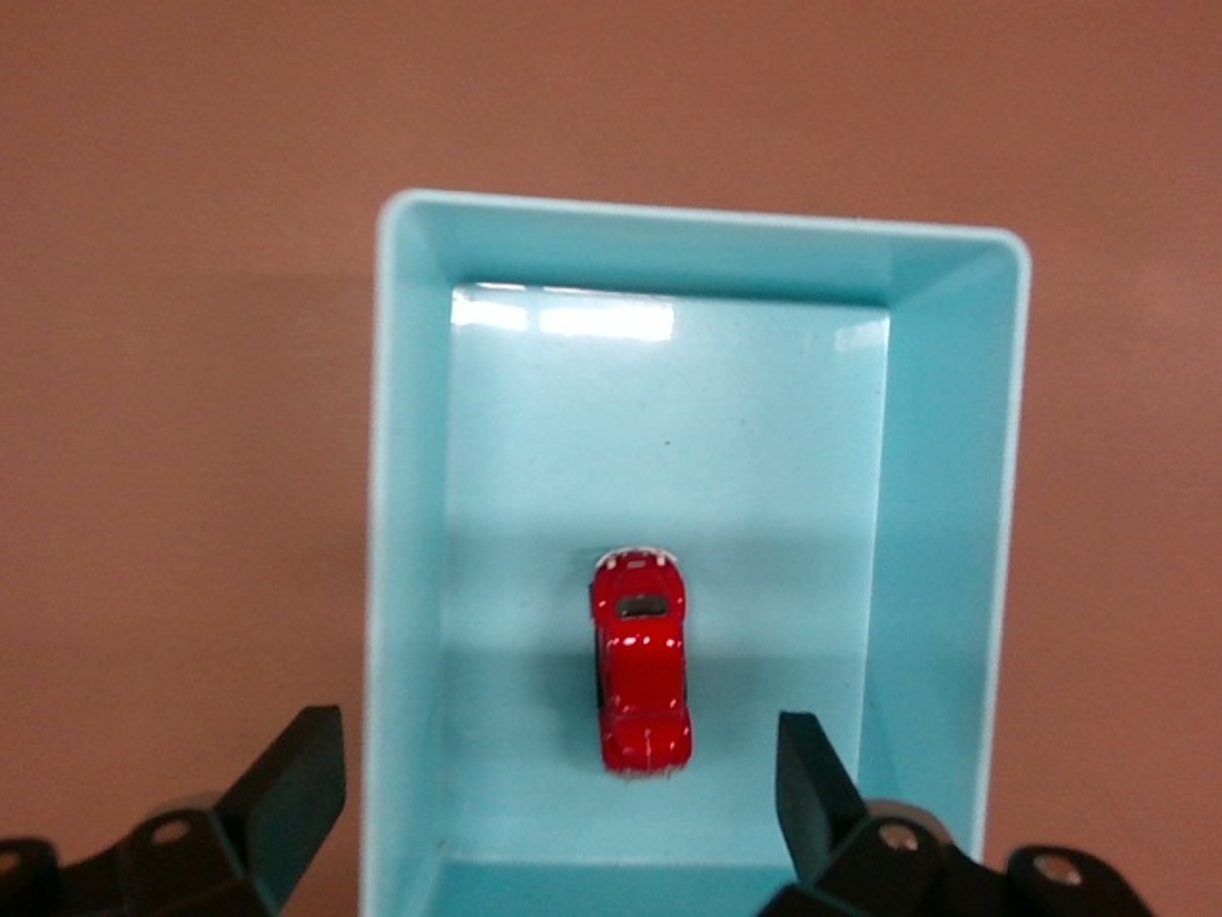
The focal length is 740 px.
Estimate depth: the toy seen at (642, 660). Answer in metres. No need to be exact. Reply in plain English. Along the camera's viewing axis, the toy seen at (642, 660) is 0.33 metres out.
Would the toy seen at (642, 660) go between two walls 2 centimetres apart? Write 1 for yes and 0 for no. 0
